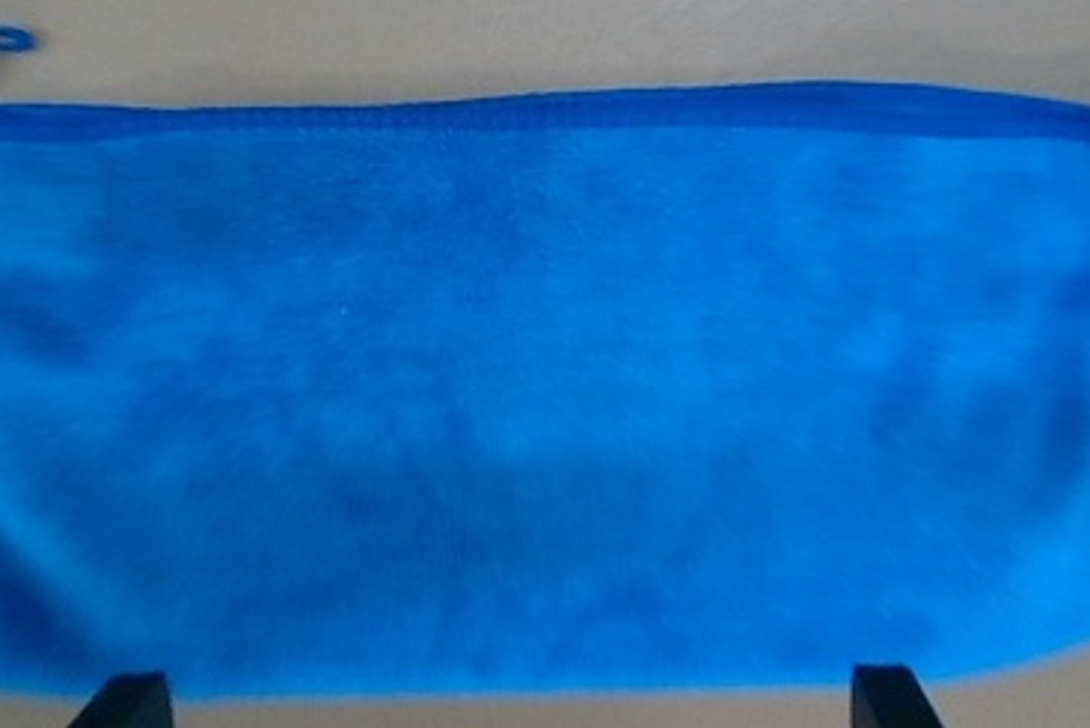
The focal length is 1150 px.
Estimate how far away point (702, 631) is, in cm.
27.7
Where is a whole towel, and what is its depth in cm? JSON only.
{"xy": [556, 396], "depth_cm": 26.3}
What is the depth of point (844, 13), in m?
0.263
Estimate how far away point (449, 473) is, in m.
0.266
